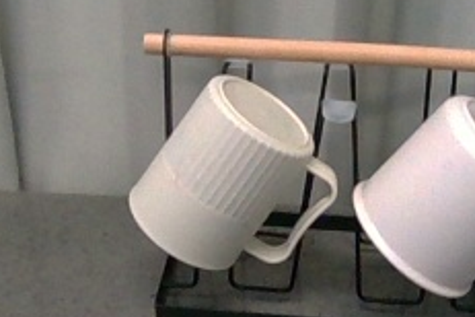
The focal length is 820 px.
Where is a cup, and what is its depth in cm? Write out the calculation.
Location: (237, 151)
Edges: (184, 260), (292, 112)
Span in the image = √((292 - 184)² + (260 - 112)²) = 183 px
True span ≈ 11.3 cm
Depth = focal length · true span / span in the image = 820 · 11.3 / 183 = 50.6 cm
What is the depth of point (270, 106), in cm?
50.7
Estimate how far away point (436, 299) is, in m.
0.571
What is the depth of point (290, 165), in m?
0.479
